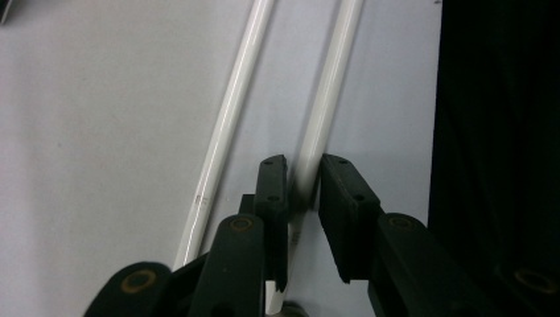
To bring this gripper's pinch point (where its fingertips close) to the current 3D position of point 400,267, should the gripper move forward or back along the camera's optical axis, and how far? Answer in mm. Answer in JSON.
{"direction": "back", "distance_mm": 60}

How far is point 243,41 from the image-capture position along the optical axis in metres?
0.103

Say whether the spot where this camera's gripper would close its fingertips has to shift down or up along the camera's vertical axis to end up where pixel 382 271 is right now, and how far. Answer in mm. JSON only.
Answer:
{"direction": "down", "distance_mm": 18}

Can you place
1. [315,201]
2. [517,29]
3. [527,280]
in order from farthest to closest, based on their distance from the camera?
1. [517,29]
2. [315,201]
3. [527,280]

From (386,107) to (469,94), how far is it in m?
0.068

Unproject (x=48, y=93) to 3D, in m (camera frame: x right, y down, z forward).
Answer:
(-0.089, -0.025, 0.109)

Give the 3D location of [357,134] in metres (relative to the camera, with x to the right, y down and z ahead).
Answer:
(0.029, -0.009, 0.106)

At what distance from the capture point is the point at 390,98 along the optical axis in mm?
104

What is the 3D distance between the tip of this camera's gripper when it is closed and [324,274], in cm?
4.0

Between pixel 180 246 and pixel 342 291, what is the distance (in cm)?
6.7

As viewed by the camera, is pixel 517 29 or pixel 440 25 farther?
pixel 517 29

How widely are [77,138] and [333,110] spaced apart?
99 millimetres

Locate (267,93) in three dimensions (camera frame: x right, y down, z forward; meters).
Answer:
(-0.004, -0.024, 0.105)

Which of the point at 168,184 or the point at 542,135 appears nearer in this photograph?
the point at 168,184

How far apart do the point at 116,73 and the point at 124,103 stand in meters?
0.012

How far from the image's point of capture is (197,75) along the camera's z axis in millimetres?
106

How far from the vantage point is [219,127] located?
10.8 centimetres

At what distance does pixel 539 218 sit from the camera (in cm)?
14.1

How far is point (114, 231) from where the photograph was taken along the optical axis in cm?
11.5

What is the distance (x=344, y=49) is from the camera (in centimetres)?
10.2

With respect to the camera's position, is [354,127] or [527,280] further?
[354,127]

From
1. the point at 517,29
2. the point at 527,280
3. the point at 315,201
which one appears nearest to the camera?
the point at 527,280

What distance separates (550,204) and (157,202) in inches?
7.08

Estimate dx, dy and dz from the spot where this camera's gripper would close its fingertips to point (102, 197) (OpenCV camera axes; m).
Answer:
(-0.081, 0.009, 0.001)

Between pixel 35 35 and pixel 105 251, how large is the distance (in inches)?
3.44

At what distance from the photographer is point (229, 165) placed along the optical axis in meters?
0.110

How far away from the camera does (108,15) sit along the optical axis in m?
0.104
